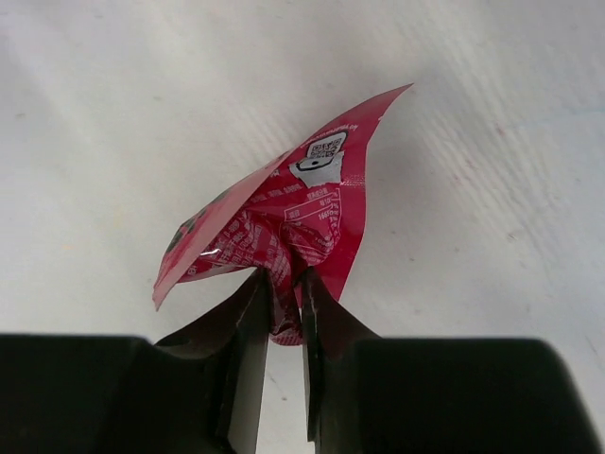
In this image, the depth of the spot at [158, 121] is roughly 0.154 m.
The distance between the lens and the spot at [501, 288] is 0.146 m.
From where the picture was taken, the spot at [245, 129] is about 0.148 m away.
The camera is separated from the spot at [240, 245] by 0.118 m.
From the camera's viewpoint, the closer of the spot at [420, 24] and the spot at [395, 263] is the spot at [420, 24].
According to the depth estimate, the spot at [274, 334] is 0.135 m from the camera.
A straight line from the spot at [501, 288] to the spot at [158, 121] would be 0.156 m long.
